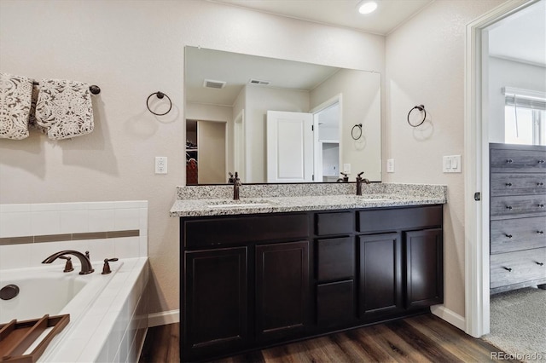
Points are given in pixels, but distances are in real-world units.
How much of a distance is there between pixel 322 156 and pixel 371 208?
2.49ft

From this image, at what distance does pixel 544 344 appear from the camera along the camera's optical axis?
165 cm

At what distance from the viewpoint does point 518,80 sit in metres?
3.03

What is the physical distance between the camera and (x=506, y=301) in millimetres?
2246

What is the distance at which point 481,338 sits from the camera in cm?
175

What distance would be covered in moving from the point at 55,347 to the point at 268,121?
6.09ft

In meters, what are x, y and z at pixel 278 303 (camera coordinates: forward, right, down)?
(1.60, 0.03, 0.73)

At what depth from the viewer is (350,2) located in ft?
6.86

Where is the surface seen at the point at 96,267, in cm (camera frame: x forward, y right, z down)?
(169, -111, 55)

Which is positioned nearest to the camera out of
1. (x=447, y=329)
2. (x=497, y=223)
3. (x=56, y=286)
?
(x=56, y=286)

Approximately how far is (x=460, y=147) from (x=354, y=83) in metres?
1.08

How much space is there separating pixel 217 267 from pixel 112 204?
0.93 metres

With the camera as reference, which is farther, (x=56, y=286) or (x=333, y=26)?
(x=333, y=26)

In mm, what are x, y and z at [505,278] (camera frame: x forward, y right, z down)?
(2285, 1989, 829)

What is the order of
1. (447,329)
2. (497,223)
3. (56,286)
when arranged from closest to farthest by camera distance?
(56,286) < (447,329) < (497,223)

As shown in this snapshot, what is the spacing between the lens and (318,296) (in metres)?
1.67

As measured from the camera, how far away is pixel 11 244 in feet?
5.48

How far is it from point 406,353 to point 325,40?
244 cm

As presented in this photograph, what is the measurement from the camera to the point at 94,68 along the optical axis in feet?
5.96

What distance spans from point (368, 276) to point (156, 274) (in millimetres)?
1497

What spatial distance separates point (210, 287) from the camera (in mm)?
1475

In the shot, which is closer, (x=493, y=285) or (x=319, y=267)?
(x=319, y=267)

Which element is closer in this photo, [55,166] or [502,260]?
[55,166]
